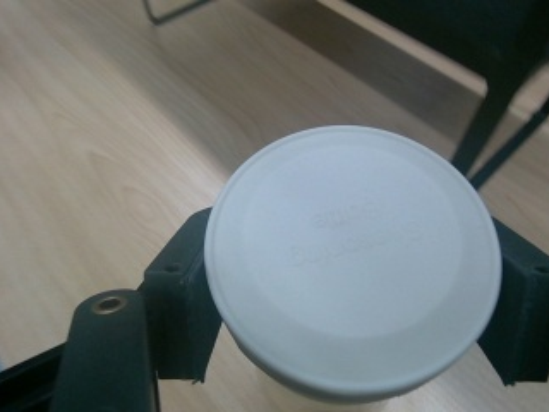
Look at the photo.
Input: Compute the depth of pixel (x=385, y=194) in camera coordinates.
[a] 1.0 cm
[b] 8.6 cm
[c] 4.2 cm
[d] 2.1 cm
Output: b
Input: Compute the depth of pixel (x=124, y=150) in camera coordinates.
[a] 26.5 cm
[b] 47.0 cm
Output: b
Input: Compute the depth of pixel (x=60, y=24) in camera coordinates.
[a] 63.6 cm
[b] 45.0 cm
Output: a
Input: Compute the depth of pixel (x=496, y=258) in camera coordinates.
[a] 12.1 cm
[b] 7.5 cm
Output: b
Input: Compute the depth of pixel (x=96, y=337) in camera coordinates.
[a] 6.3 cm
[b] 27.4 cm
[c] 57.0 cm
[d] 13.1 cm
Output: a
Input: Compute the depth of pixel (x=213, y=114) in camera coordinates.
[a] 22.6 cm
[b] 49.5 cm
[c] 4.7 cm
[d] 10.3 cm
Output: b
